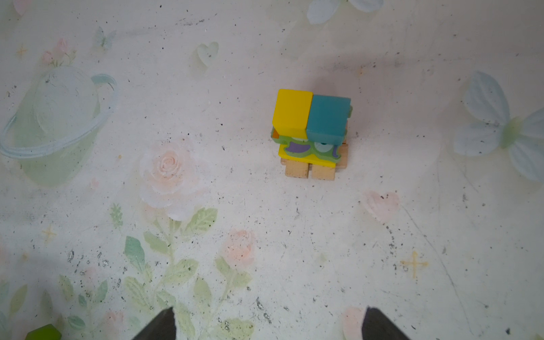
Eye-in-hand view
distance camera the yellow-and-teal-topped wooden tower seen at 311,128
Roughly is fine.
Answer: 190 mm.
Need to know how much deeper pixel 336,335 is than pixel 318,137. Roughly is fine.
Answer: 42 mm.
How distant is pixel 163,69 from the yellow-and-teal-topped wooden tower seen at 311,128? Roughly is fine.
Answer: 273 mm.
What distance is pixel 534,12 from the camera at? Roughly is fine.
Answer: 247 mm.
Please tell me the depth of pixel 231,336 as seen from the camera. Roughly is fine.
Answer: 269 mm.
